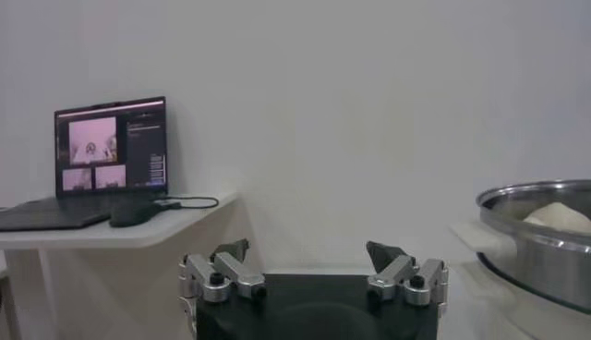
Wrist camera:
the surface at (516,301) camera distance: 34 cm
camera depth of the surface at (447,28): 65 cm
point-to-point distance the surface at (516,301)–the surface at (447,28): 55 cm
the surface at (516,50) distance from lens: 63 cm
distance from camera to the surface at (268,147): 75 cm
